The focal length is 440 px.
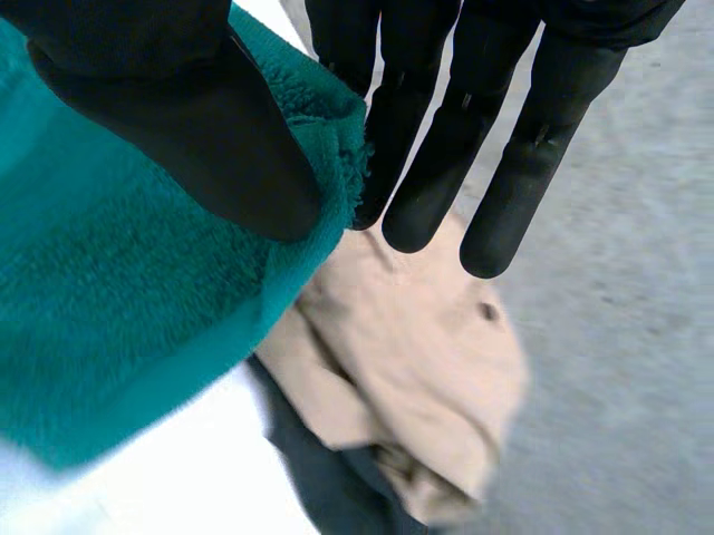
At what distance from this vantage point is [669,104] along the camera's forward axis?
510 mm

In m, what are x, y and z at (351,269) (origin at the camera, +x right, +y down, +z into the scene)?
(-0.001, 0.004, 0.293)

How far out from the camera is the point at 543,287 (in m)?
0.635

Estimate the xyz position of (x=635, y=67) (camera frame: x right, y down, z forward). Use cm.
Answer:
(33.2, -23.1, 51.2)

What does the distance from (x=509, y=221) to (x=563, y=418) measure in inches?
26.81

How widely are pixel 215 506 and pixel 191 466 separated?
0.028 metres

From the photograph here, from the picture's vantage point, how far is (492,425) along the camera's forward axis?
0.297 meters

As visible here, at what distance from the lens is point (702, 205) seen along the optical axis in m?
0.529

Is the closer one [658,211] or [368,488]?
[368,488]

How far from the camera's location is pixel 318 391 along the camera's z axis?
0.918 ft

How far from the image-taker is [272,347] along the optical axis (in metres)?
0.288

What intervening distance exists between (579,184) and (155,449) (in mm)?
565

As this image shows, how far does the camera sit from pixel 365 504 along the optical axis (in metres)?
0.297

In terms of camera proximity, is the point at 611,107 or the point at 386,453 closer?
the point at 386,453

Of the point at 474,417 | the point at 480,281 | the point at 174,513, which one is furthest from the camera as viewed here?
the point at 480,281

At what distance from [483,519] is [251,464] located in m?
0.712

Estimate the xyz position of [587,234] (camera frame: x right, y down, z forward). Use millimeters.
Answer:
(316, -40, 590)

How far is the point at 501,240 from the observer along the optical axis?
12.7 cm

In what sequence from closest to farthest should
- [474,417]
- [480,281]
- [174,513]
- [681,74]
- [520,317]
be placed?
1. [174,513]
2. [474,417]
3. [480,281]
4. [681,74]
5. [520,317]

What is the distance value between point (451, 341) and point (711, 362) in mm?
495

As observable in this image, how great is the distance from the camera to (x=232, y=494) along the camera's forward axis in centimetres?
26.5

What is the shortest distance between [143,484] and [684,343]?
0.662m

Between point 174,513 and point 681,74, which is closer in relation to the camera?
point 174,513
